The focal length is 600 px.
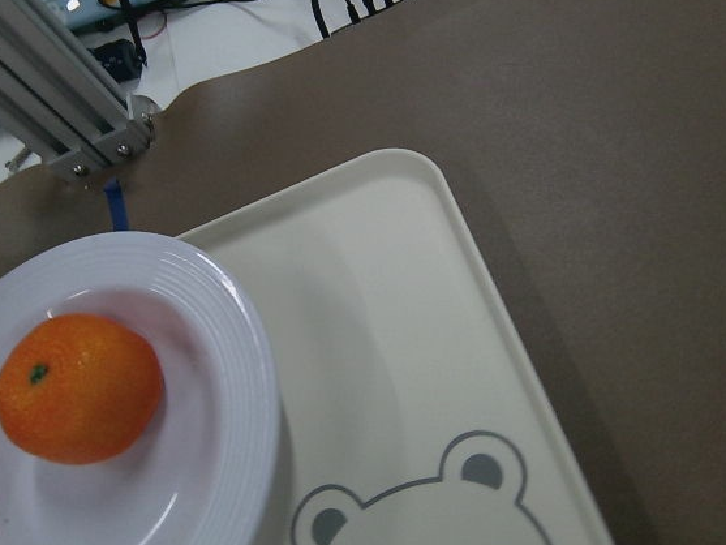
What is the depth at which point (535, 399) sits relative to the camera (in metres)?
0.26

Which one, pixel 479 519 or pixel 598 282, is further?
pixel 598 282

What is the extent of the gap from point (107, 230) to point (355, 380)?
0.19 metres

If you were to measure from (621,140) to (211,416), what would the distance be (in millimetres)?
245

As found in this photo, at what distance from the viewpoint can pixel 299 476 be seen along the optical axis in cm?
27.5

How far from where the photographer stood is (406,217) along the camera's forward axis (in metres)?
0.32

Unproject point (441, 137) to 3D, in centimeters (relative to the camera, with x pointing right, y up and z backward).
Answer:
(4.3, 7.5, -33.3)

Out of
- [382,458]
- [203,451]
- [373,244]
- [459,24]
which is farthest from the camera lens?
[459,24]

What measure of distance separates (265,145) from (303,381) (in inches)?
5.99

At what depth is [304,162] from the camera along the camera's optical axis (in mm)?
352

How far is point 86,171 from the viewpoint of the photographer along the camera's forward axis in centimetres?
38.9

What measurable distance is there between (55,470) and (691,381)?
0.31m

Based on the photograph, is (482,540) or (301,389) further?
(301,389)

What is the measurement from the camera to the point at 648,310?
26.5 cm

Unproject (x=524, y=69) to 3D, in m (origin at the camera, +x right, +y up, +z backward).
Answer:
(0.090, 0.113, -0.337)

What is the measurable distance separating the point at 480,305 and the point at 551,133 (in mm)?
102

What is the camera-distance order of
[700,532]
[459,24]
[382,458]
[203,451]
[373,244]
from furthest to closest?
[459,24] > [373,244] > [203,451] > [382,458] > [700,532]

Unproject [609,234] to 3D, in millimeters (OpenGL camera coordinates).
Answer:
(115, 18, -284)

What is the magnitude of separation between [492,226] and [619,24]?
13.9 cm

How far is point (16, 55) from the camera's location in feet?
1.03

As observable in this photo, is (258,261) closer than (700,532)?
No

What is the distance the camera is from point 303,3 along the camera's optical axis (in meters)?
0.57

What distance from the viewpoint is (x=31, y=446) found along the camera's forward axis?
271mm
